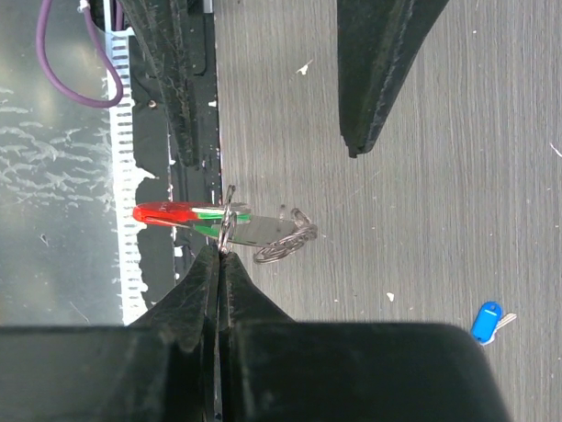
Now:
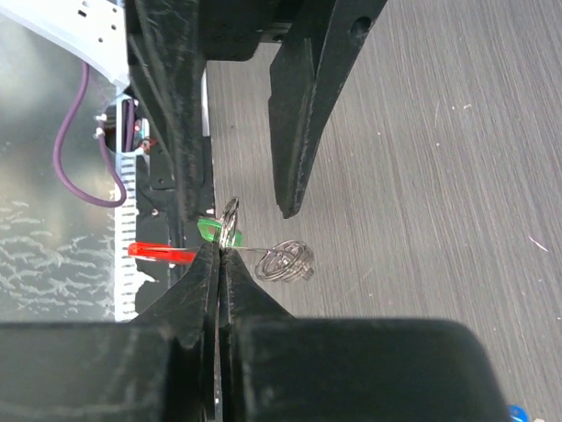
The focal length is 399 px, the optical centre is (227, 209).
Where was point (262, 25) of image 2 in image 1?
moved
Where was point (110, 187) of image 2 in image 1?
[102, 72]
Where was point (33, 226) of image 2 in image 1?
[21, 116]
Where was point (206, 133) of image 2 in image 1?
[208, 9]
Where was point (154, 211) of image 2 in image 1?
[152, 103]
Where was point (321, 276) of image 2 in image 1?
[326, 177]
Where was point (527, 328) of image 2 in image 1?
[523, 235]
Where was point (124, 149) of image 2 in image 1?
[114, 27]
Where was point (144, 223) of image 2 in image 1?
[141, 116]
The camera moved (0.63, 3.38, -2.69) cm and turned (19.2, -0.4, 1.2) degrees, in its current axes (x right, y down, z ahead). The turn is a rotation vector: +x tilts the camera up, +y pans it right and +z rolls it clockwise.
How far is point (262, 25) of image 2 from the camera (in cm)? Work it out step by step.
Same point in image 1: it moved, so can't triangulate
Depth ≈ 16.5 cm
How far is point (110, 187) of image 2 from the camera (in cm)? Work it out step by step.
Same point in image 1: (102, 72)
Lens distortion: small
Corrected for the turn = (102, 72) rotated by (-19.2, 0.4, -1.2) degrees = (110, 213)
Parallax in y = 213 − 187 = 26 px
Pixels from centre = 213 − 209 = 4 px
Depth = (focal length × move down − pixels from centre × move ahead) ÷ parallax = (399 × 3.38 − 4 × (-2.69)) ÷ 26 = (1348.62 − (-10.76)) ÷ 26 = 1359.38 ÷ 26 = 52.3 cm
